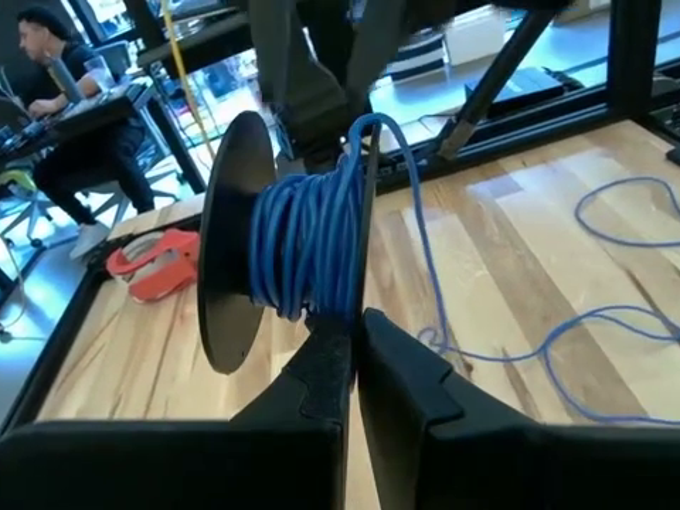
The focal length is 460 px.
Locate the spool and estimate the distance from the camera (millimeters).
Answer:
[275,234], 125 millimeters

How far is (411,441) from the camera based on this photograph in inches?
2.49

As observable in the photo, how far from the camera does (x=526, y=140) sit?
22.66 inches

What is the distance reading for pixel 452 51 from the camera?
2.913m

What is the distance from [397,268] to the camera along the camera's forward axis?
484 mm

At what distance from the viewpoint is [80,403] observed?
461 mm

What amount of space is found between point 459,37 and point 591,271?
284.9 cm

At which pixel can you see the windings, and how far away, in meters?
(303, 241), 0.123 meters

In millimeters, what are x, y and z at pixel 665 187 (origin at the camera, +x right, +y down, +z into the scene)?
(308, -64, 462)

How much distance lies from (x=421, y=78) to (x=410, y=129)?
245.1 cm

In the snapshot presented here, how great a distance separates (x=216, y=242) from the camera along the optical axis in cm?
11.7

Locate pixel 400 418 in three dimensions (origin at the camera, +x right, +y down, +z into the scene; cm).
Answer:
(0.9, 2.4, 6.8)

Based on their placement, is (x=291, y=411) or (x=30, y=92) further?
(x=30, y=92)

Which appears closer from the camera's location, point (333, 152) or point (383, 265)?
point (383, 265)

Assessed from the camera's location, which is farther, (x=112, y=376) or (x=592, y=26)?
(x=592, y=26)

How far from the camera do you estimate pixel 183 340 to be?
19.32 inches

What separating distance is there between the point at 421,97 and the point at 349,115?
7.725ft

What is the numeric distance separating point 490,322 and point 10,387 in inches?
87.54

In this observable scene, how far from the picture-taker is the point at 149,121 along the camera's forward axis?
2.077 meters
